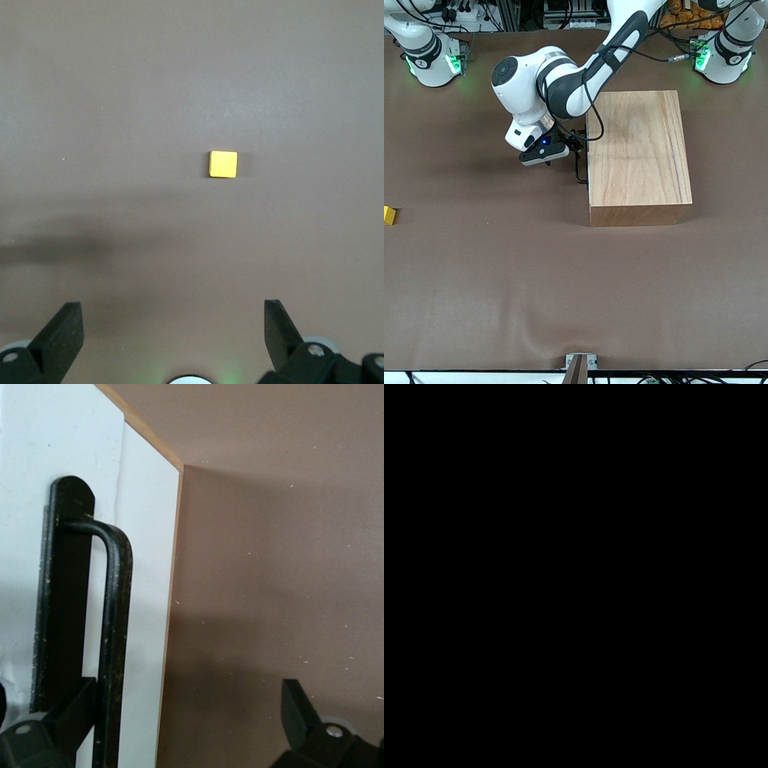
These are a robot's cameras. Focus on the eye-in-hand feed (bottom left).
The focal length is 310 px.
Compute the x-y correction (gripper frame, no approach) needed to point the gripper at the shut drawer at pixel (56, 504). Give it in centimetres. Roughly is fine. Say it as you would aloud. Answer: Left: six centimetres, up: ten centimetres.
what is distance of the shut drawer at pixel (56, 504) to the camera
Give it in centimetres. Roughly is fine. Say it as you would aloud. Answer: Fourteen centimetres.
